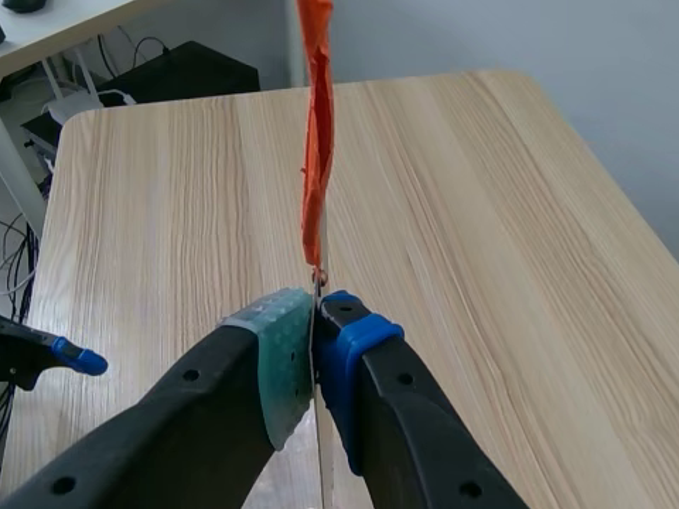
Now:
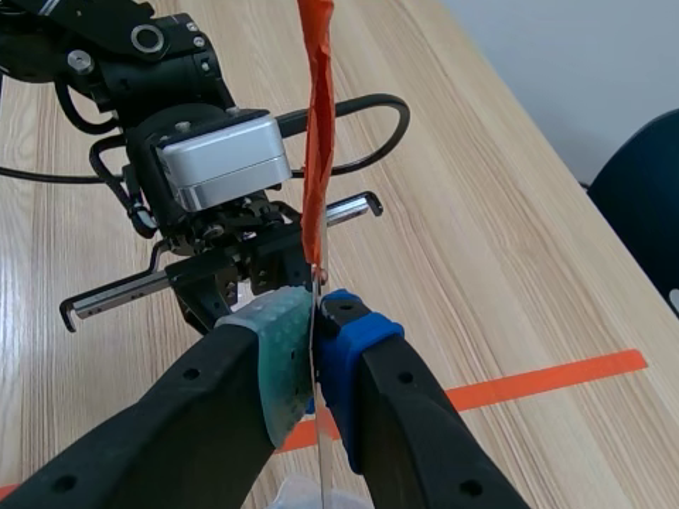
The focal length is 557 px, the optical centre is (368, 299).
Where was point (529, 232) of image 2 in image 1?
[664, 397]
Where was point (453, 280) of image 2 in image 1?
[568, 478]
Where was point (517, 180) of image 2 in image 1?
[640, 318]
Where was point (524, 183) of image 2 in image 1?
[650, 321]
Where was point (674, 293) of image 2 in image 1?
out of view
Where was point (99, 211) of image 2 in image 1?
[136, 389]
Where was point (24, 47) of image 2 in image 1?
moved
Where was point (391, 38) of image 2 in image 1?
[472, 129]
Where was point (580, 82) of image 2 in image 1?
out of view
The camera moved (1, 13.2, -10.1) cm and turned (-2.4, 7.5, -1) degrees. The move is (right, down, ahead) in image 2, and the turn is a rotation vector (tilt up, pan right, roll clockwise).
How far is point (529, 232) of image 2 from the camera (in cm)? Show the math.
Same point in image 1: (664, 397)
Lens distortion: small
With the camera's turn undone = (664, 397) rotated by (2.4, -7.5, 1) degrees = (573, 372)
Parallax in y = 372 - 232 = 140 px
Pixels from centre = 372 - 299 = 73 px
Depth = (focal length * move down - pixels from centre * move ahead) / parallax = (557 * 13.2 - 73 * (-10.1)) / 140 = (7352.4 - (-737.3)) / 140 = 8089.7 / 140 = 57.8 cm
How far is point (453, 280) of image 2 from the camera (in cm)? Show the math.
Same point in image 1: (568, 478)
Lens distortion: small
With the camera's turn undone = (568, 478) rotated by (2.4, -7.5, 1) degrees = (484, 449)
Parallax in y = 449 - 280 = 169 px
Pixels from centre = 449 - 299 = 150 px
Depth = (focal length * move down - pixels from centre * move ahead) / parallax = (557 * 13.2 - 150 * (-10.1)) / 169 = (7352.4 - (-1515)) / 169 = 8867.4 / 169 = 52.5 cm
